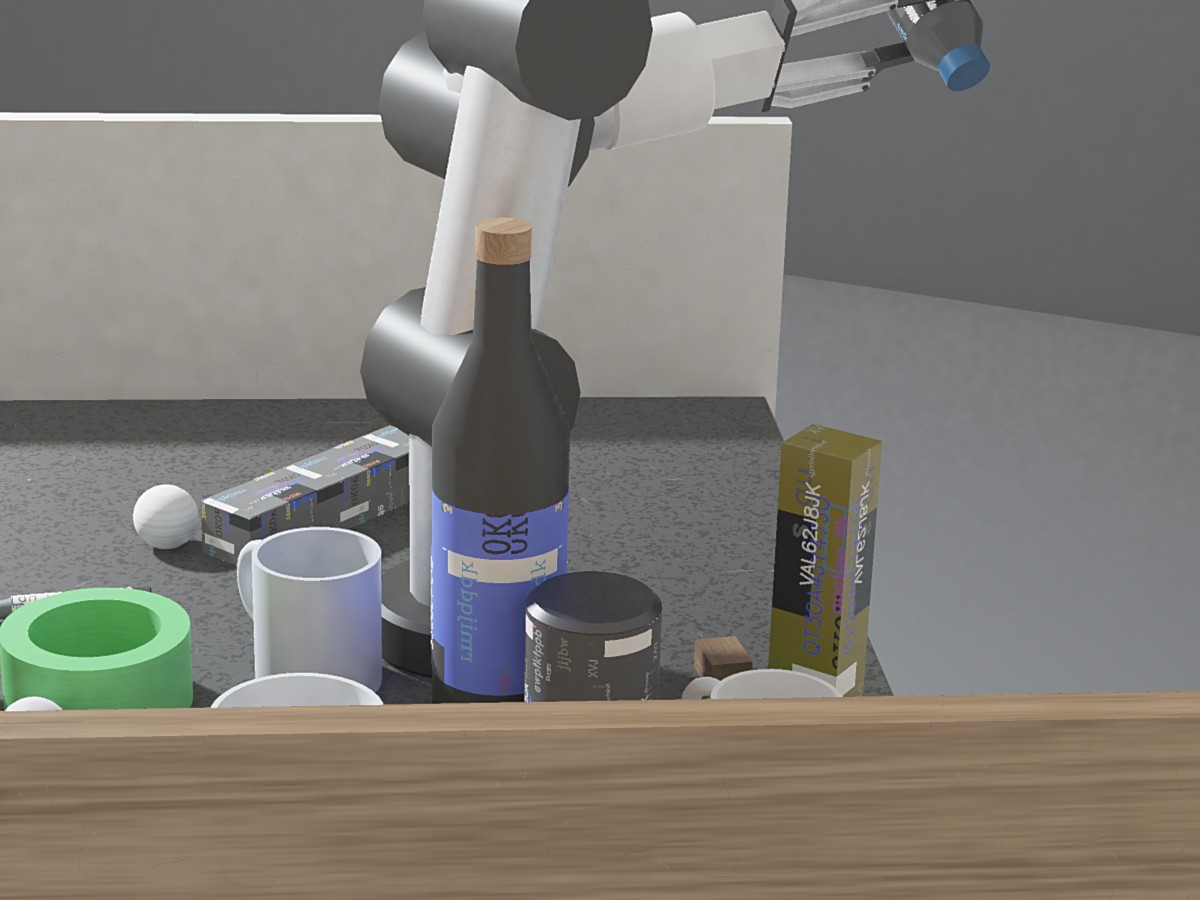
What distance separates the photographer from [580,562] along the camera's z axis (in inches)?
62.57

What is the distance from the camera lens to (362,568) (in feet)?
4.504

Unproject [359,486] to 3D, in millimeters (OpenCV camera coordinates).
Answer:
(-165, 25, 1626)

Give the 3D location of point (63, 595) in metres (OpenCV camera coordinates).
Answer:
(-0.319, 0.086, 1.410)

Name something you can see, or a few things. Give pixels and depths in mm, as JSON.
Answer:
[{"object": "bottle", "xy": [945, 40], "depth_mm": 1504}, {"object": "ball", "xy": [166, 517], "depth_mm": 1566}]

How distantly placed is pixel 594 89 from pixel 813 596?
31.2cm

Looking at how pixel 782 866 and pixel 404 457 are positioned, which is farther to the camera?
pixel 404 457

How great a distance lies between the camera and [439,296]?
1376mm

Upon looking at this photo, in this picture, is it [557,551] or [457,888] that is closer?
[457,888]

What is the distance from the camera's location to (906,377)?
3938mm

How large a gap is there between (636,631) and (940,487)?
229.2 centimetres

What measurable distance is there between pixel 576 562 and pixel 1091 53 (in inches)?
108.08

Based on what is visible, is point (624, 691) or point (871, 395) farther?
point (871, 395)

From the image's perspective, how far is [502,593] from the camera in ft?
4.271

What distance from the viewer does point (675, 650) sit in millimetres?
1472

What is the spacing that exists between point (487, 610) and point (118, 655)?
0.704 ft

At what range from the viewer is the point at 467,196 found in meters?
1.357

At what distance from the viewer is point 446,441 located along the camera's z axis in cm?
128.3
